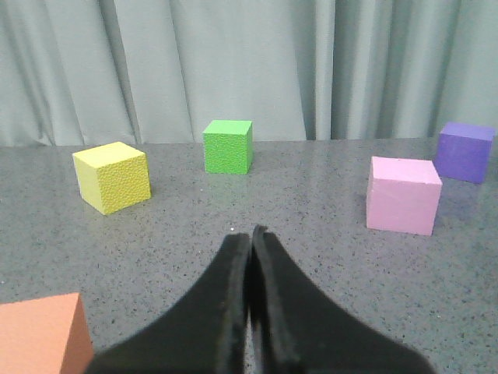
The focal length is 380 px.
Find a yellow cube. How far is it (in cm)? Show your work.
Pixel: (113, 176)
Edge pixels: (78, 186), (148, 169)
Span in the image = sqrt((148 - 78)**2 + (186 - 169)**2) = 72 px
Real span ~ 8.8 cm
Depth = focal length * real span / span in the image = 380 * 8.8 / 72 = 46.4 cm
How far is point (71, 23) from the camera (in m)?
0.573
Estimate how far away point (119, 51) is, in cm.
61.8
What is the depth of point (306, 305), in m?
0.075
